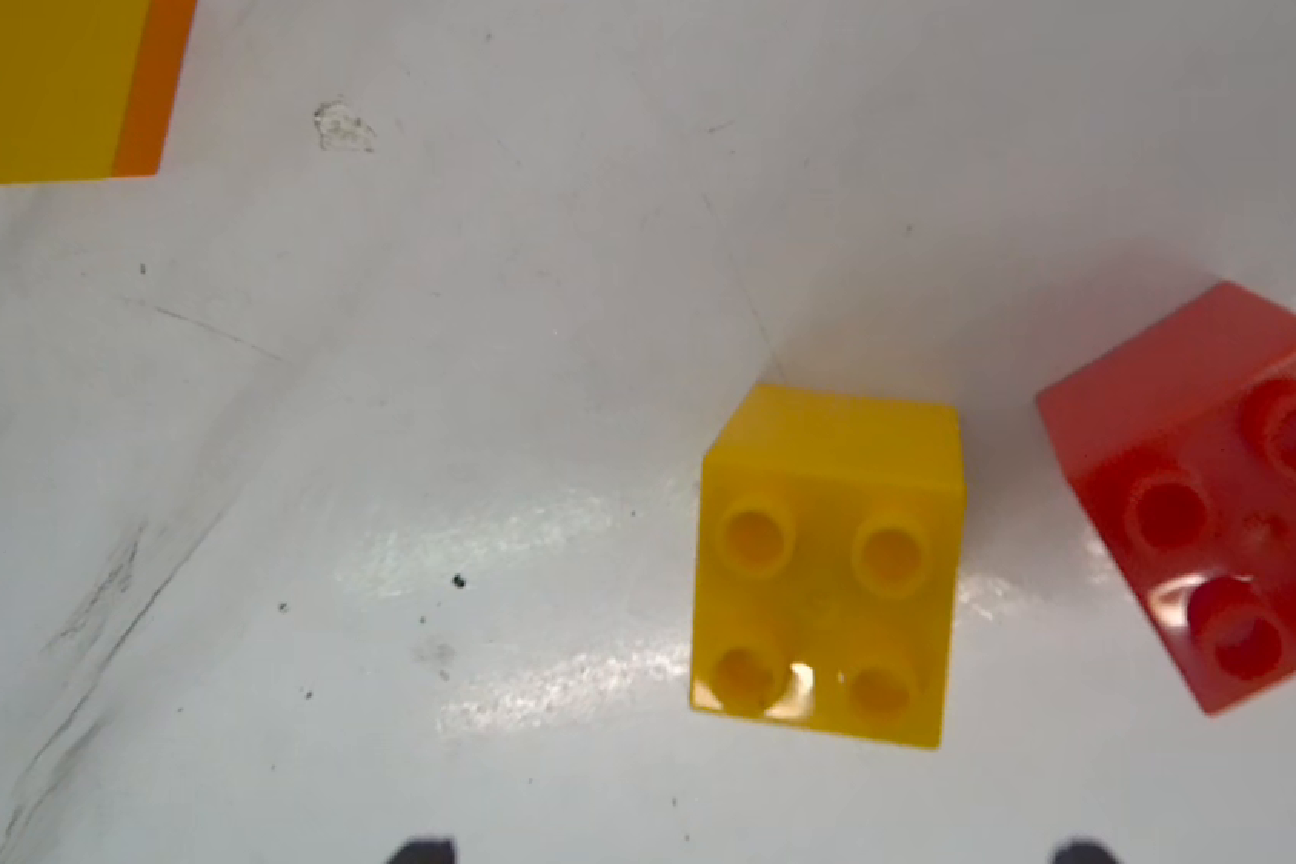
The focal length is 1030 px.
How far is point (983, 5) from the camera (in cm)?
15.0
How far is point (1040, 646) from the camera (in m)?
0.162
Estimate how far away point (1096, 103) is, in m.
0.149
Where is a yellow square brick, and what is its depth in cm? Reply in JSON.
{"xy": [826, 569], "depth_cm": 12.5}
